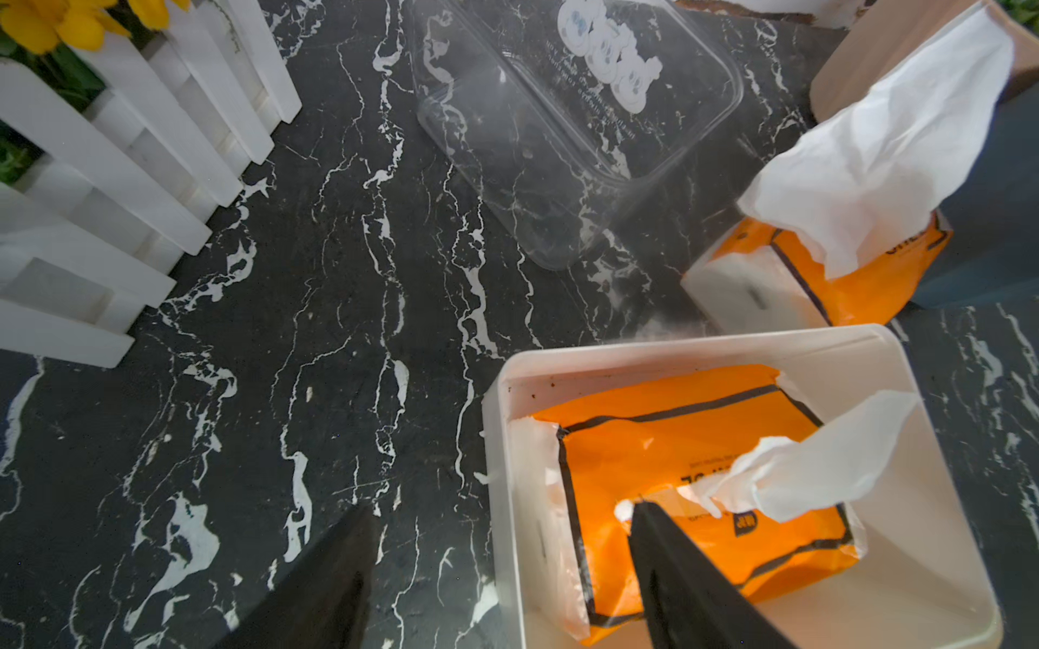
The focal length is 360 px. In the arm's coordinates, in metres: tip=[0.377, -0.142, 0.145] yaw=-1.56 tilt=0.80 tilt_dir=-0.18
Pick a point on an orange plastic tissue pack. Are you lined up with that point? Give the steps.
Orange plastic tissue pack: at (674, 444)
Going straight down, the gripper lands at: (466, 476)
Error right in the image ≈ 0.088 m
Error up in the image ≈ 0.018 m
Image right, in the arm's axes = (cos(yaw), sin(yaw)) = (cos(-1.56), sin(-1.56)) = (0.011, -1.000)
Image up, in the arm's axes = (-sin(yaw), cos(yaw)) = (1.000, 0.011)
Move = error right * image right + error up * image up = 0.088 * (0.011, -1.000) + 0.018 * (1.000, 0.011) = (0.019, -0.088) m
Goal = tip + move = (0.377, -0.142) + (0.019, -0.088) = (0.396, -0.230) m
Length of the move = sqrt(0.019^2 + (-0.088)^2) = 0.090 m
Lined up (within 0.02 m)? 0.090 >= 0.02, so no
